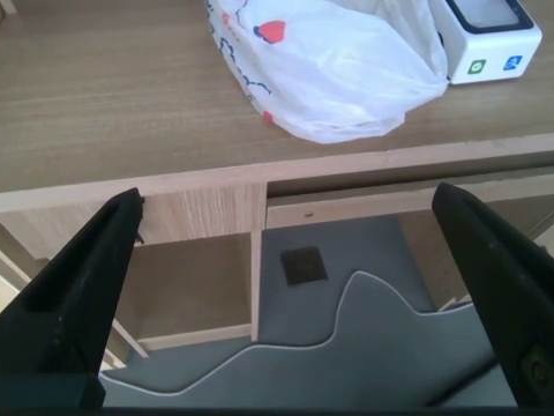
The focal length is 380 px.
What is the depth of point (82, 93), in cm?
42.3
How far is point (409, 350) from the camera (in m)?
0.954
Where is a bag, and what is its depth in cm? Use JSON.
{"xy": [336, 61], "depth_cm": 31.4}
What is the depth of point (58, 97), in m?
0.419
